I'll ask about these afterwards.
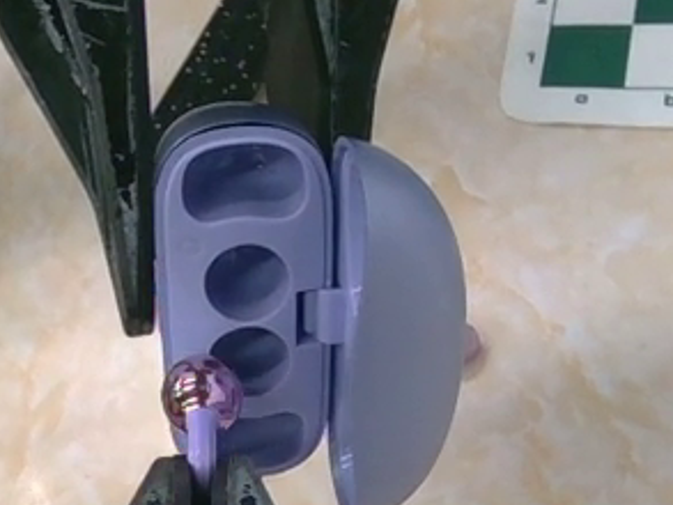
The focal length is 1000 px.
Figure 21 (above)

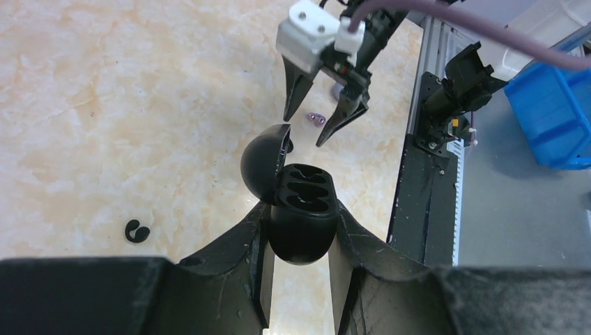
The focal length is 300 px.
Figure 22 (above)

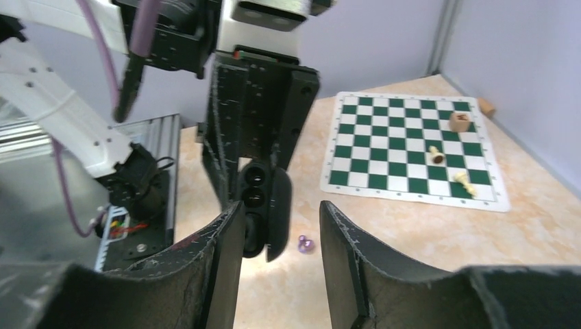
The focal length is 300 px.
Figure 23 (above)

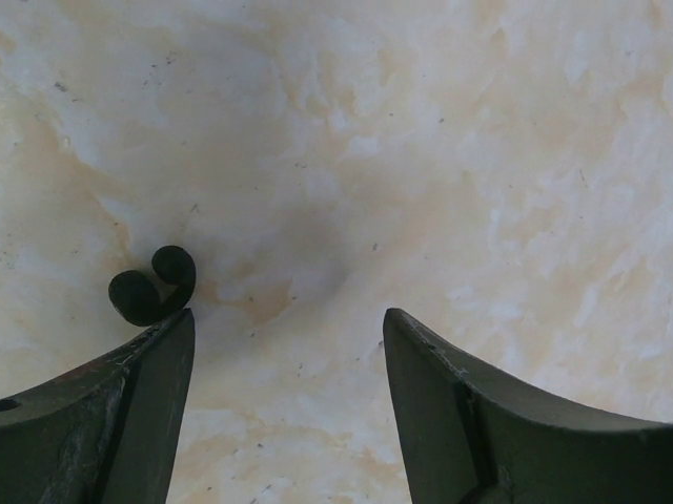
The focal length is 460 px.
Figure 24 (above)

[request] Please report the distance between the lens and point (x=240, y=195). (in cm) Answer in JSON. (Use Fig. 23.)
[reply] {"value_cm": 20.6}
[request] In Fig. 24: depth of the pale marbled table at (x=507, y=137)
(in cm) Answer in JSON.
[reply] {"value_cm": 19.6}
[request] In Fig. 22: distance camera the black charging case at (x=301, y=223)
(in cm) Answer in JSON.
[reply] {"value_cm": 9.8}
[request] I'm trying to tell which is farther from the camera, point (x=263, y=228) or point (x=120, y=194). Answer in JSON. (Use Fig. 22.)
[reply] {"value": "point (x=120, y=194)"}
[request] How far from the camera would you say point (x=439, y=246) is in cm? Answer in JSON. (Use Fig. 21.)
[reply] {"value_cm": 14.3}
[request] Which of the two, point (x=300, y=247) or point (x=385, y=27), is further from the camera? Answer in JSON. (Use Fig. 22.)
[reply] {"value": "point (x=385, y=27)"}
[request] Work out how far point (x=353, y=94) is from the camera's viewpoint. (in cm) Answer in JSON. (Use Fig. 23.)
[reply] {"value_cm": 77.2}
